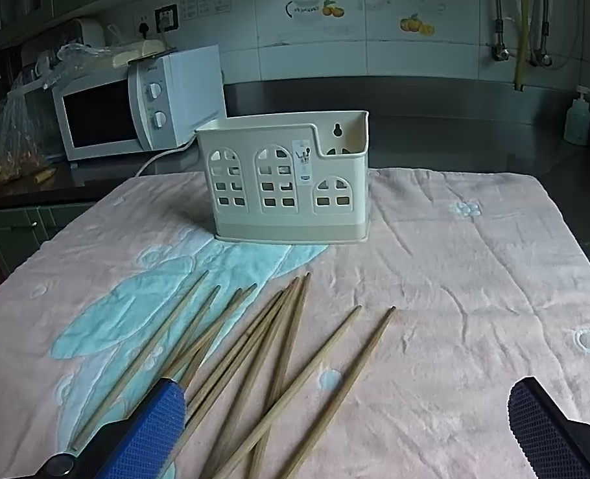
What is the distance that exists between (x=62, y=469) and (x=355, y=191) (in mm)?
408

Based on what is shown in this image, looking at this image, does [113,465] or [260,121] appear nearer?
[113,465]

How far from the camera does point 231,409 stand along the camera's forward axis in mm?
279

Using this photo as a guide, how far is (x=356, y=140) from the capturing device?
44.7 centimetres

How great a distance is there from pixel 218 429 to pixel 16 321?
325 millimetres

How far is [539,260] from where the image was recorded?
1.283 feet

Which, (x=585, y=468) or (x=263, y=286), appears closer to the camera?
(x=585, y=468)

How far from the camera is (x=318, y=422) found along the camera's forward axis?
261 mm

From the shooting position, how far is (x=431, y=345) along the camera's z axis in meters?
0.31

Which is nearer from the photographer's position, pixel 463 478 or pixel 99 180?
pixel 463 478

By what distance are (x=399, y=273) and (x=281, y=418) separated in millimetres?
202

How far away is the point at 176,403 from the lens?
0.340 ft

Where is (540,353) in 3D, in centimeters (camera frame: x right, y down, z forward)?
(20.3, 9.3, 27.8)

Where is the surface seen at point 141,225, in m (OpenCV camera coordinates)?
(-0.235, -0.023, 0.579)

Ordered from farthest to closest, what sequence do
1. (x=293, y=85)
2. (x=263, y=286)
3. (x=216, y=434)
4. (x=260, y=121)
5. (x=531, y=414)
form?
(x=293, y=85)
(x=260, y=121)
(x=263, y=286)
(x=216, y=434)
(x=531, y=414)

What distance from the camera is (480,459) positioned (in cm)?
21.0

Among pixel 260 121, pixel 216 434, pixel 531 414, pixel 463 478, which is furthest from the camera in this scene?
pixel 260 121

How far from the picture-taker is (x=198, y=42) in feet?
3.87

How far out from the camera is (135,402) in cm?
29.2

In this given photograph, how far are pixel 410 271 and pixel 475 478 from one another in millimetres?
236

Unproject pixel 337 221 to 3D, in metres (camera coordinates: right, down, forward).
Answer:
(0.049, -0.020, 0.460)

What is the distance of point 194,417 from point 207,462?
1.52 inches

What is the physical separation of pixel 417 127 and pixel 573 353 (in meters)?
0.84
